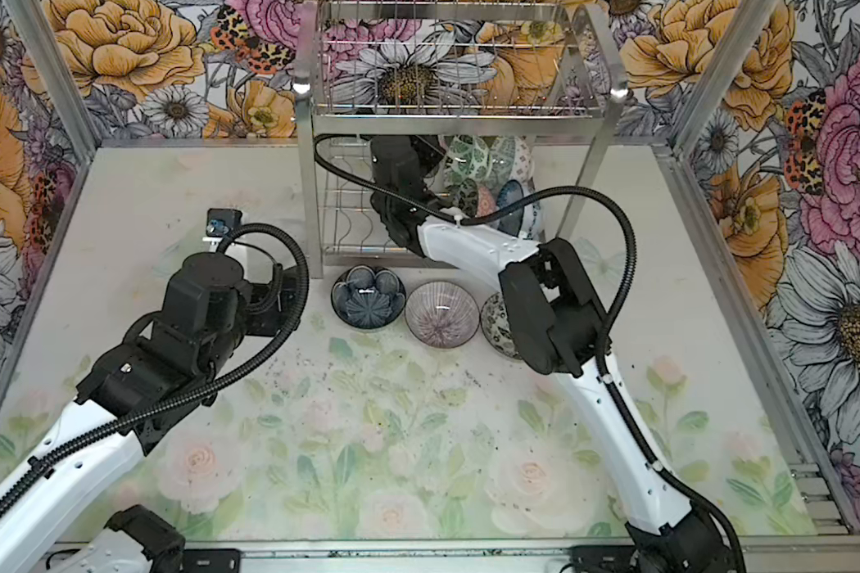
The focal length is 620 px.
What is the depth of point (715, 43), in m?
1.113
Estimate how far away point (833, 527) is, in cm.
82.8
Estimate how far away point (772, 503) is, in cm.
82.0
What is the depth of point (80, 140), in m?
1.216
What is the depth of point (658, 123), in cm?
126.2
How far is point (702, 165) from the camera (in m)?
1.227
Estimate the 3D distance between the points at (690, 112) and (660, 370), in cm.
53.8
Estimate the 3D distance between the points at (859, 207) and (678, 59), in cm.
40.5
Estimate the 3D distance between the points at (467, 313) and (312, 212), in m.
0.286
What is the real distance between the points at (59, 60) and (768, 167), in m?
1.223
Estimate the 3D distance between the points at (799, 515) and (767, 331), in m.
0.307
